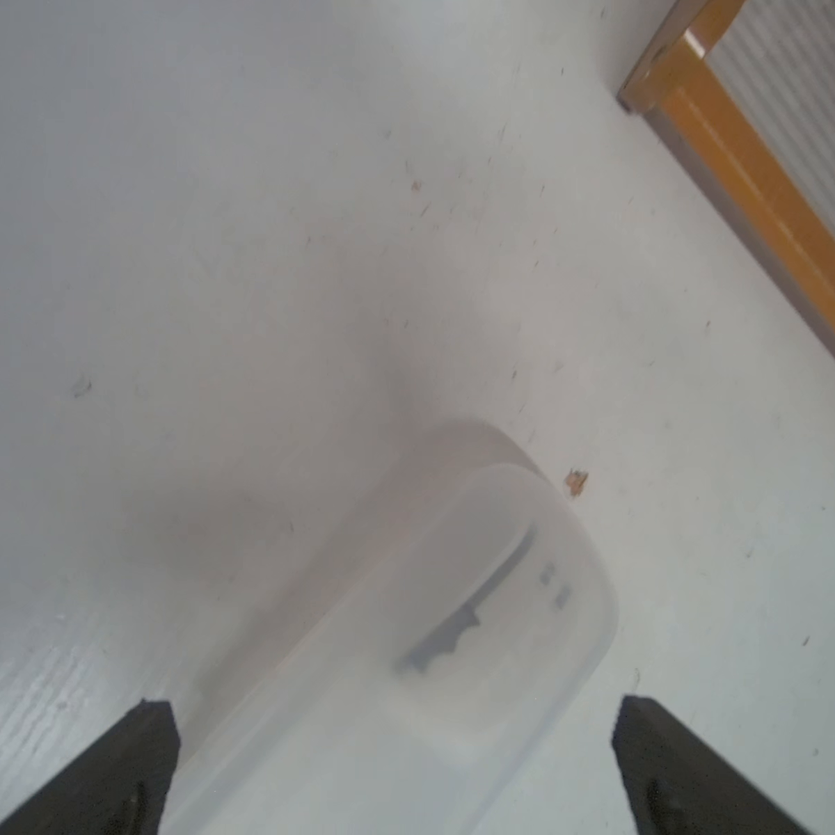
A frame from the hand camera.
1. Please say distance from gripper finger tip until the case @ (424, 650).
roughly 6cm
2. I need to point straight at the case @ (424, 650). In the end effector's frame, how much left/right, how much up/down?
right 2cm, down 4cm
